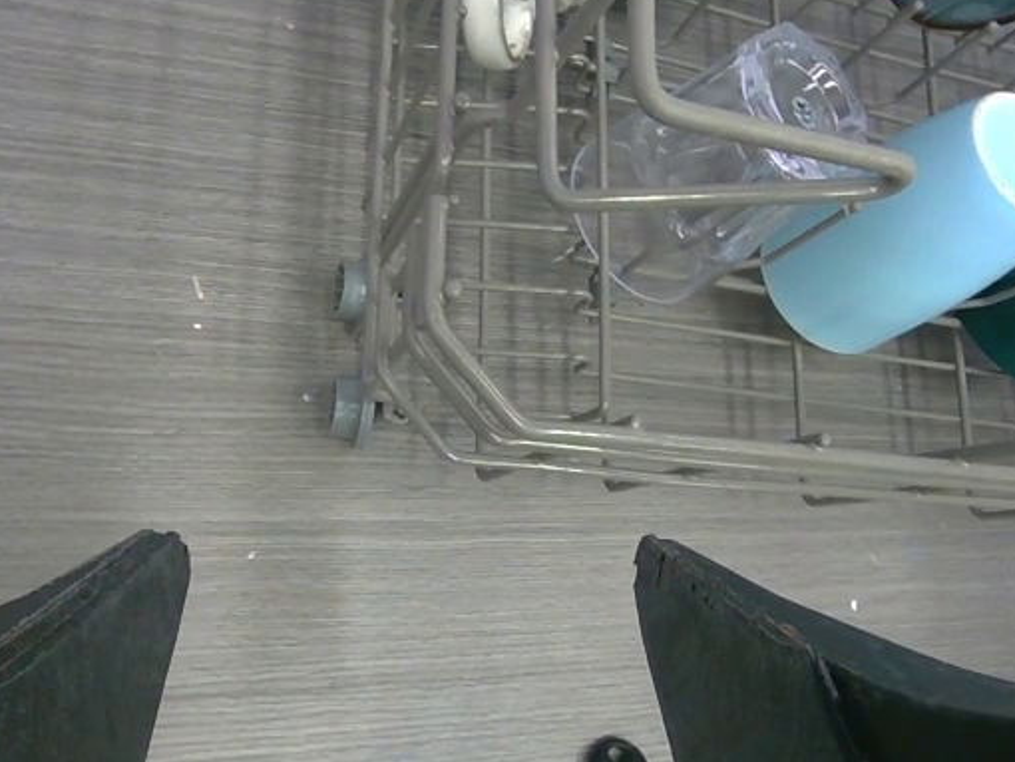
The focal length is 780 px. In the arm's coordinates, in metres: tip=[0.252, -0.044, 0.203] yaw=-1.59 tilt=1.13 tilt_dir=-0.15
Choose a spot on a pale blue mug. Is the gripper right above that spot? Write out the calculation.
Pale blue mug: pixel (922, 249)
Where the gripper would land: (288, 596)
Gap right in the image ≈ 0.237 m
Gap up in the image ≈ 0.137 m
Image right, in the arm's axes = (cos(yaw), sin(yaw)) = (cos(-1.59), sin(-1.59)) = (-0.019, -1.000)
Image up, in the arm's axes = (-sin(yaw), cos(yaw)) = (1.000, -0.019)
Move = gap right · image right + gap up · image up = 0.237 · (-0.019, -1.000) + 0.137 · (1.000, -0.019) = (0.132, -0.240) m
Goal = tip + move = (0.252, -0.044) + (0.132, -0.240) = (0.384, -0.284) m
Distance to move = √(0.132² + (-0.240)²) = 0.274 m
Lined up (within 0.02 m)? 0.274 ≥ 0.02, so no
